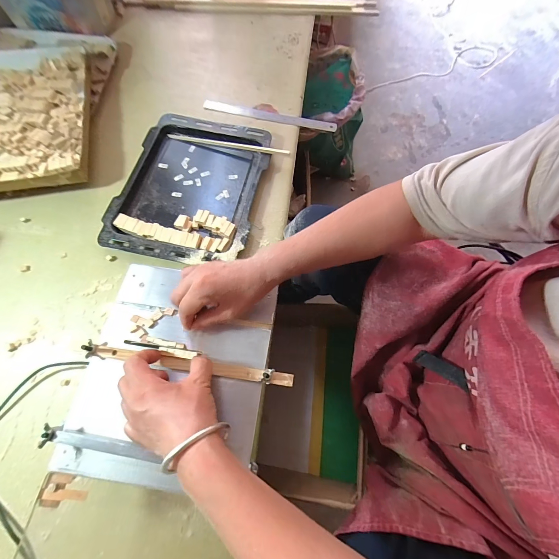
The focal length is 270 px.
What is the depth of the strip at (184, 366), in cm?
35.2
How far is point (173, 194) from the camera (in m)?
0.555
